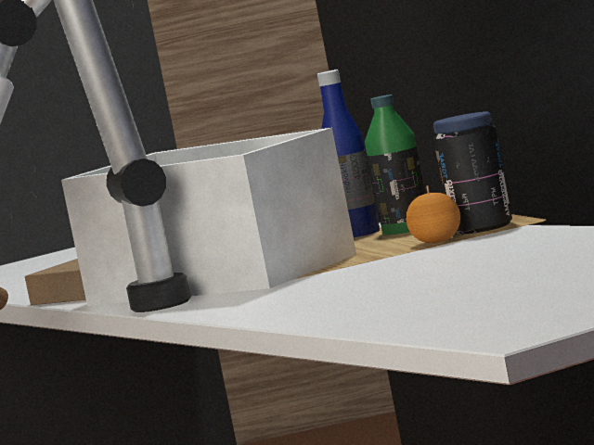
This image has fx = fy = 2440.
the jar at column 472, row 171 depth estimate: 3.15 meters
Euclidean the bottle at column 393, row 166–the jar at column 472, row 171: 0.18 meters
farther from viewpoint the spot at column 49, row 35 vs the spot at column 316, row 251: the spot at column 49, row 35
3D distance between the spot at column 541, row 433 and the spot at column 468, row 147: 0.86 meters
